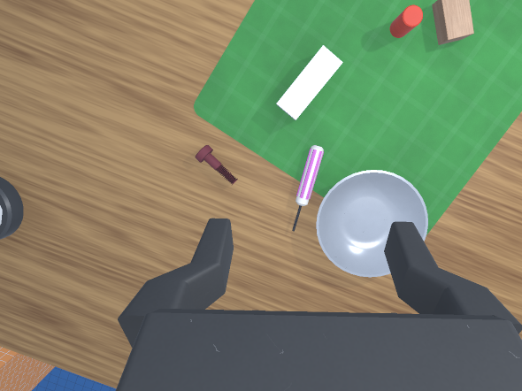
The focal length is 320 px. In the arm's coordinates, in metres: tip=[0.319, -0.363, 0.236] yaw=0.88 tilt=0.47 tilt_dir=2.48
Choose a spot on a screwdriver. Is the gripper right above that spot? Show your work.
Screwdriver: pixel (308, 178)
Where the gripper would land: (297, 161)
Gap right in the image ≈ 0.014 m
Gap up in the image ≈ -0.018 m
Image right, in the arm's axes = (cos(yaw), sin(yaw)) = (cos(0.88), sin(0.88)) = (0.637, 0.771)
Image up, in the arm's axes = (-sin(yaw), cos(yaw)) = (-0.771, 0.637)
Move = gap right · image right + gap up · image up = 0.014 · (0.637, 0.771) + (-0.018) · (-0.771, 0.637) = (0.023, -0.001) m
Target = tip + move = (0.319, -0.363) + (0.023, -0.001) = (0.342, -0.364) m
Length of the move = √(0.023² + (-0.001)²) = 0.023 m
Lined up (within 0.02 m)? 0.023 ≥ 0.02, so no
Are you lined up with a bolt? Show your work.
Bolt: pixel (214, 163)
Where the gripper would land: (297, 161)
Gap right in the image ≈ -0.102 m
Gap up in the image ≈ -0.002 m
Image right, in the arm's axes = (cos(yaw), sin(yaw)) = (cos(0.88), sin(0.88)) = (0.637, 0.771)
Image up, in the arm's axes = (-sin(yaw), cos(yaw)) = (-0.771, 0.637)
Move = gap right · image right + gap up · image up = -0.102 · (0.637, 0.771) + (-0.002) · (-0.771, 0.637) = (-0.063, -0.080) m
Target = tip + move = (0.319, -0.363) + (-0.063, -0.080) = (0.256, -0.443) m
Length of the move = √((-0.063)² + (-0.080)²) = 0.102 m
Lined up (within 0.02 m)? 0.102 ≥ 0.02, so no
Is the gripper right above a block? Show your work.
Block: pixel (309, 82)
Where the gripper would land: (297, 161)
Gap right in the image ≈ 0.011 m
Gap up in the image ≈ 0.093 m
Image right, in the arm's axes = (cos(yaw), sin(yaw)) = (cos(0.88), sin(0.88)) = (0.637, 0.771)
Image up, in the arm's axes = (-sin(yaw), cos(yaw)) = (-0.771, 0.637)
Move = gap right · image right + gap up · image up = 0.011 · (0.637, 0.771) + 0.093 · (-0.771, 0.637) = (-0.065, 0.068) m
Target = tip + move = (0.319, -0.363) + (-0.065, 0.068) = (0.254, -0.295) m
Length of the move = √((-0.065)² + 0.068²) = 0.094 m
Lined up (within 0.02 m)? 0.094 ≥ 0.02, so no
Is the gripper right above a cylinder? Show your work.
Cylinder: pixel (406, 21)
Where the gripper would land: (297, 161)
Gap right in the image ≈ 0.109 m
Gap up in the image ≈ 0.155 m
Image right, in the arm's axes = (cos(yaw), sin(yaw)) = (cos(0.88), sin(0.88)) = (0.637, 0.771)
Image up, in the arm's axes = (-sin(yaw), cos(yaw)) = (-0.771, 0.637)
Move = gap right · image right + gap up · image up = 0.109 · (0.637, 0.771) + 0.155 · (-0.771, 0.637) = (-0.050, 0.183) m
Target = tip + move = (0.319, -0.363) + (-0.050, 0.183) = (0.269, -0.180) m
Length of the move = √((-0.050)² + 0.183²) = 0.190 m
Lined up (within 0.02 m)? 0.190 ≥ 0.02, so no
